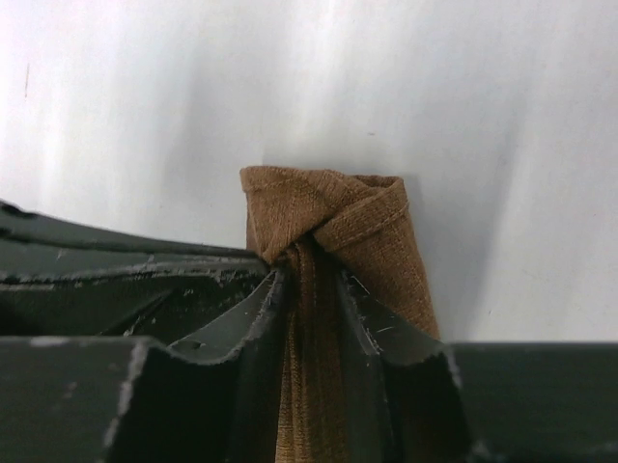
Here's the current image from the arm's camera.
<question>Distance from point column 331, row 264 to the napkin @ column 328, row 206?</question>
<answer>Roughly 2.3 cm.</answer>
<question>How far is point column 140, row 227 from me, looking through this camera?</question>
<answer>Depth: 23.5 cm.</answer>
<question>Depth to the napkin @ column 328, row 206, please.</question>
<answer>Somewhere near 14.2 cm.</answer>
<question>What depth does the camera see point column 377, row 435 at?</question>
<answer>Maybe 6.4 cm.</answer>
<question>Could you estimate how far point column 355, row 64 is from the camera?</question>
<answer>Estimated at 16.7 cm.</answer>
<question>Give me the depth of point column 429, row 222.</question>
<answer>15.2 cm, roughly.</answer>
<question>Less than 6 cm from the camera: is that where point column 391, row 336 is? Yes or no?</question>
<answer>No.</answer>
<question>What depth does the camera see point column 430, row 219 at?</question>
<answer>Estimated at 15.2 cm.</answer>
